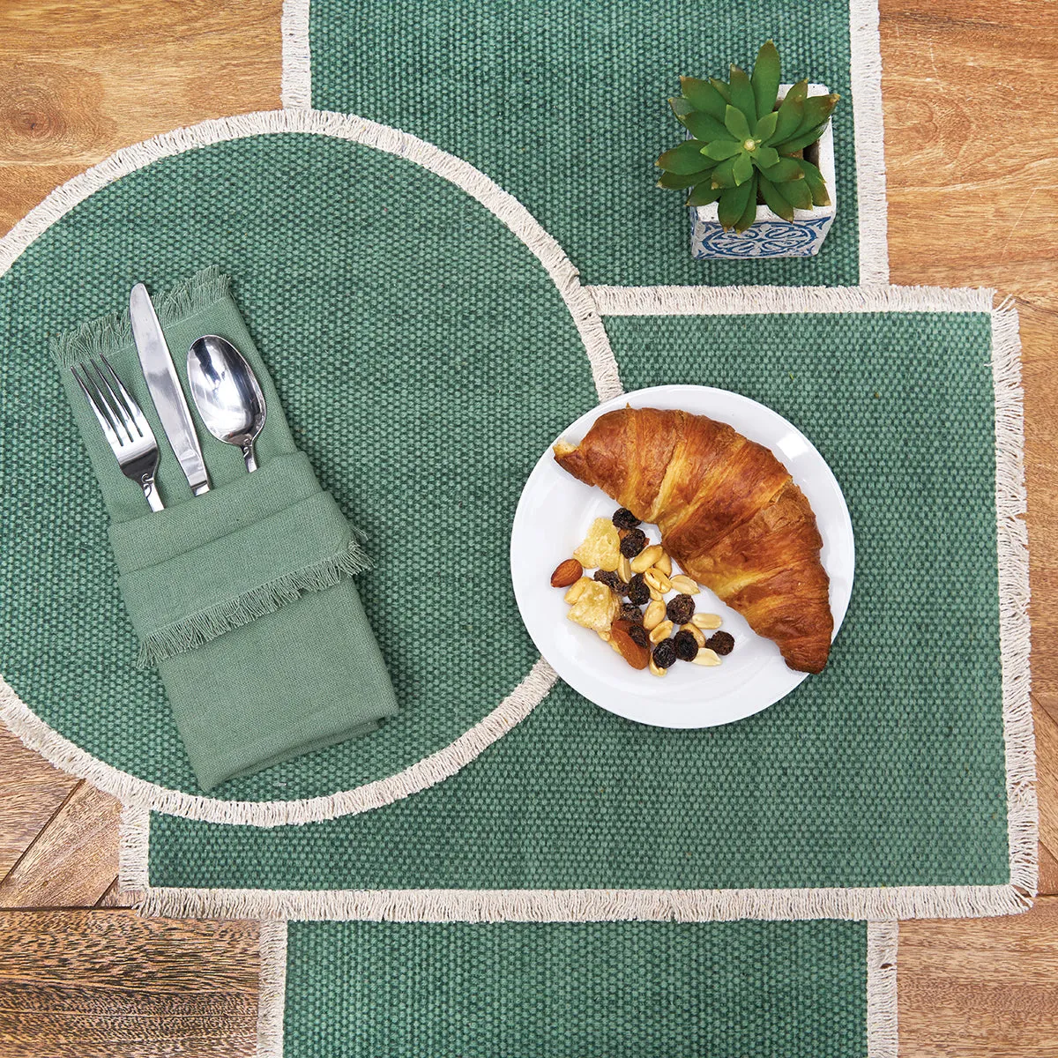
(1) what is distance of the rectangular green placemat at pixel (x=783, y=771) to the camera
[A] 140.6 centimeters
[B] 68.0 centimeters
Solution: B
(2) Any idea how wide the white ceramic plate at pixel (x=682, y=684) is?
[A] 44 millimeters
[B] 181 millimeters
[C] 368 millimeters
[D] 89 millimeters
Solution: B
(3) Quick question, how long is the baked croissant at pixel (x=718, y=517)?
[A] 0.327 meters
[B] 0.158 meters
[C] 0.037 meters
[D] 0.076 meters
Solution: B
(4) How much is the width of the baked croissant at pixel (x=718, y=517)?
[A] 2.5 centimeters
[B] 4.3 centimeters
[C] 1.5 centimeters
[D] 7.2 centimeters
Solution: D
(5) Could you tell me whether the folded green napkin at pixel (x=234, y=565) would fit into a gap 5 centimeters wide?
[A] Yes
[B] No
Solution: B
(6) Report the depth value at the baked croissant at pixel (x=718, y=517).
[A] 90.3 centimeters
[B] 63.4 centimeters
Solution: B
